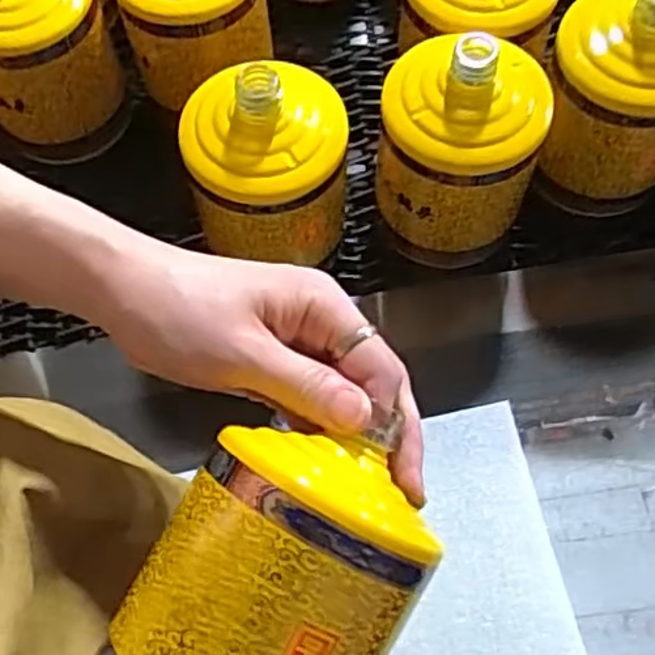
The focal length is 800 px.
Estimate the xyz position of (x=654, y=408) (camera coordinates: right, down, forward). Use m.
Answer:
(0.210, 0.053, 0.520)

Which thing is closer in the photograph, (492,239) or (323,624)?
(323,624)

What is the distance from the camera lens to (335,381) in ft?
1.014

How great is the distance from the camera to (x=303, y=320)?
31.6cm

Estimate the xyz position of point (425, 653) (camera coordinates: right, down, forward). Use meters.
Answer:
(0.057, 0.189, 0.457)

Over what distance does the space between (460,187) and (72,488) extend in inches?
10.82

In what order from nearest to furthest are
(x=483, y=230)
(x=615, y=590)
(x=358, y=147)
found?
(x=615, y=590) → (x=483, y=230) → (x=358, y=147)

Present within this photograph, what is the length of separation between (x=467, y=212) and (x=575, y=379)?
140 millimetres

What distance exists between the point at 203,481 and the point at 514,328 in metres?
0.330

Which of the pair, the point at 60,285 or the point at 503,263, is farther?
the point at 503,263

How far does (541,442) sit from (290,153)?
0.787 ft

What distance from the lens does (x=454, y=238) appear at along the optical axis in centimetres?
52.8

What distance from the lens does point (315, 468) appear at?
11.35 inches

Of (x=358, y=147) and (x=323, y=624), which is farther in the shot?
(x=358, y=147)

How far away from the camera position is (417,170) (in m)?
0.478

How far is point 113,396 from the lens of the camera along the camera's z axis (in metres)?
0.545

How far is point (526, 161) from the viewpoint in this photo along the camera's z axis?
476mm

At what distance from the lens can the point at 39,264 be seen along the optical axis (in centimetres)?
31.3

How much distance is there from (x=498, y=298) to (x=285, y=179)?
19.5 centimetres

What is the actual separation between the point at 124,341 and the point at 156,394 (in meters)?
0.225

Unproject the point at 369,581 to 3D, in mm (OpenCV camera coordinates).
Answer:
(14, 86, 268)

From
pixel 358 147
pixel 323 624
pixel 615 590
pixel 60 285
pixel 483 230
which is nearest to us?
pixel 323 624

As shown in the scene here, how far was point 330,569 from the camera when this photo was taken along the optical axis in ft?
0.867
